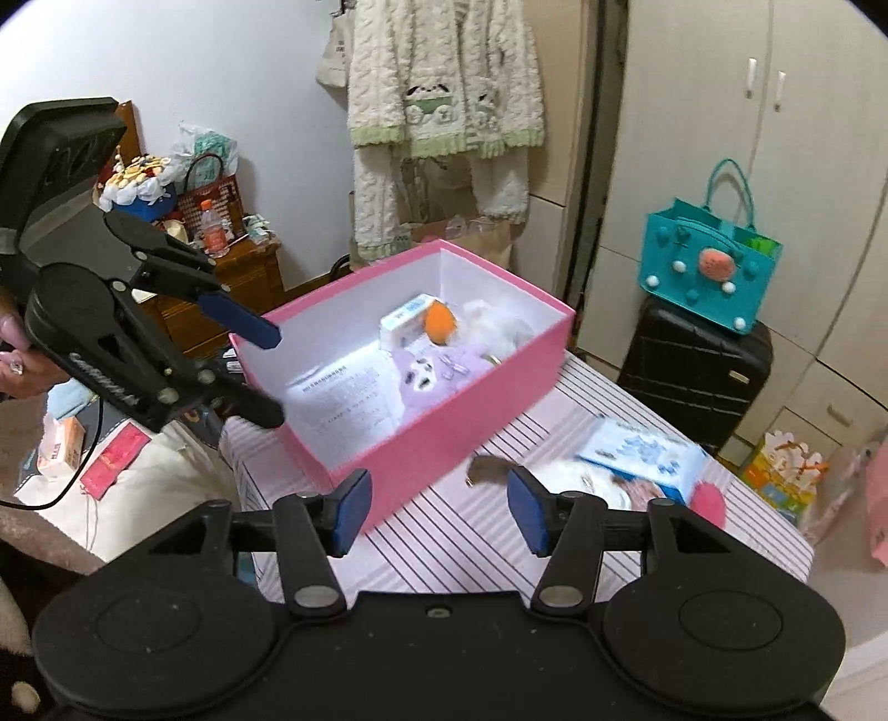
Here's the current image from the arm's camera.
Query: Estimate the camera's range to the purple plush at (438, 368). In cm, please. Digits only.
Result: 42.2
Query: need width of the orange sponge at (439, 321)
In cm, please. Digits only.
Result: 4.2
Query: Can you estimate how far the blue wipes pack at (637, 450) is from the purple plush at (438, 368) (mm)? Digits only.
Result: 217
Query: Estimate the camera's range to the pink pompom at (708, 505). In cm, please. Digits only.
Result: 30.5
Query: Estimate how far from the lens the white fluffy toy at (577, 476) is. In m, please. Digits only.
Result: 0.309
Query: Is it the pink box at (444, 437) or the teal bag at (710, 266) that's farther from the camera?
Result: teal bag
